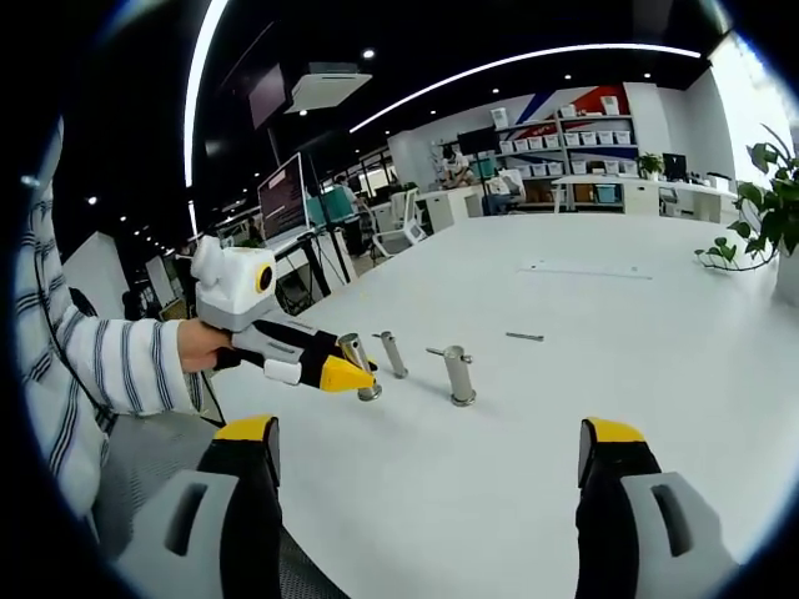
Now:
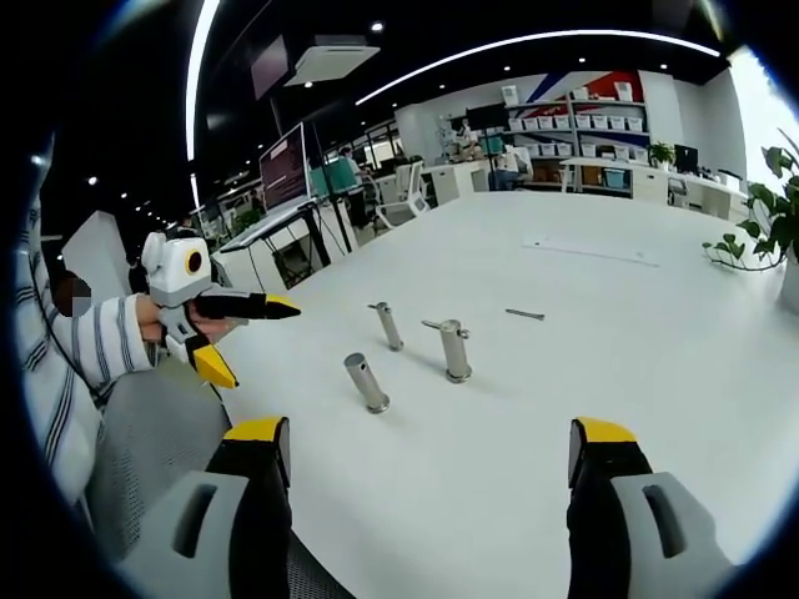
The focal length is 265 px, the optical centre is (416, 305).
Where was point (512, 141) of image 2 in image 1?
[504, 164]
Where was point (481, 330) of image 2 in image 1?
[483, 354]
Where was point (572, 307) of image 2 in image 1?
[570, 326]
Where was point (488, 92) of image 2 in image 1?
[478, 116]
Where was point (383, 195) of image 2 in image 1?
[379, 223]
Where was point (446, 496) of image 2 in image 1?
[457, 513]
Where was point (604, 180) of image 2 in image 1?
[596, 196]
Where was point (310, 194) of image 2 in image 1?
[308, 224]
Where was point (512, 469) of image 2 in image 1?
[520, 485]
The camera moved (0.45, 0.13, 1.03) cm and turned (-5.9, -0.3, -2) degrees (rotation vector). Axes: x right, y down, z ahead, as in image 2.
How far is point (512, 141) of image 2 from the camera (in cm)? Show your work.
Same point in image 1: (504, 164)
Lens distortion: too large to triangulate
Depth ≈ 441.5 cm
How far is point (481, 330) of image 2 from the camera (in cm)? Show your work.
Same point in image 1: (483, 354)
Lens distortion: small
Without the rotation = (483, 354) rotated by (5.9, 0.3, 2) degrees = (482, 329)
Shift in x = 482 − 481 = 1 px, too small to triangulate
Depth ≈ 31.9 cm
